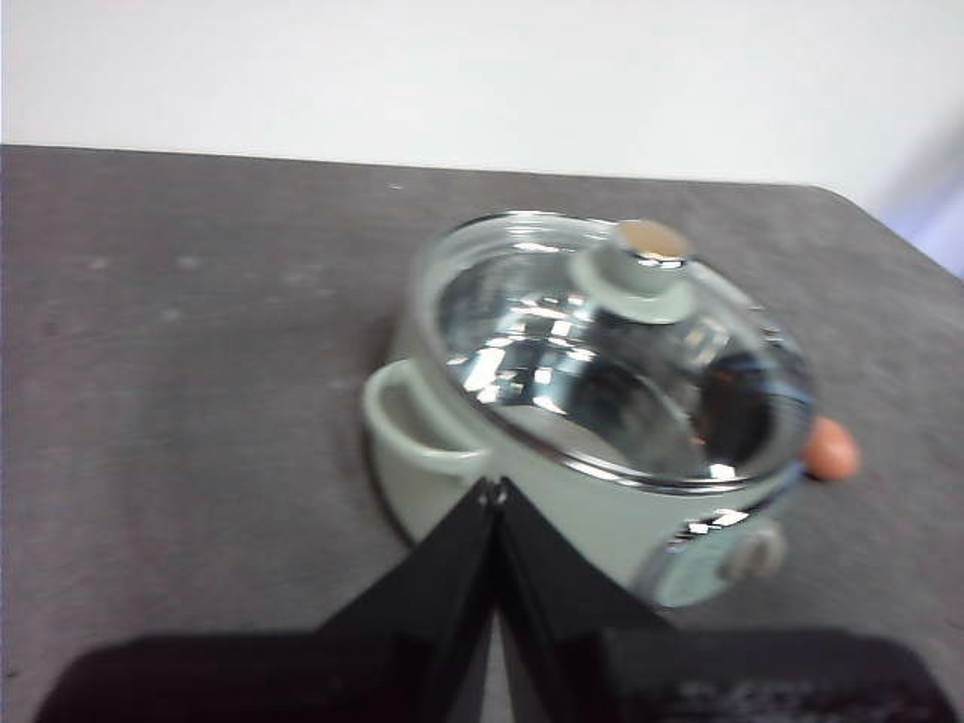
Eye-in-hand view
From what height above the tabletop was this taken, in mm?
It's 350 mm up.
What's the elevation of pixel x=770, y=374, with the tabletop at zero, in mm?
It's 124 mm up.
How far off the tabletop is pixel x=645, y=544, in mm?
It's 103 mm up.
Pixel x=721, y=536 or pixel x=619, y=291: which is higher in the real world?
Pixel x=619, y=291 is higher.
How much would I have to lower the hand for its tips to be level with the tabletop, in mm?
I'd estimate 248 mm.
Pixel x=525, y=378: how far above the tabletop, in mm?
Its height is 35 mm.
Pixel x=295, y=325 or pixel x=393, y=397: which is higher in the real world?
It's pixel x=393, y=397.
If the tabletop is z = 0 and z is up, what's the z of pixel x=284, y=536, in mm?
Its height is 0 mm.
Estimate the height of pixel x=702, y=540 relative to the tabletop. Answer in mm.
Its height is 109 mm.
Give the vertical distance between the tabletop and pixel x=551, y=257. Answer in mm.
Its height is 122 mm.
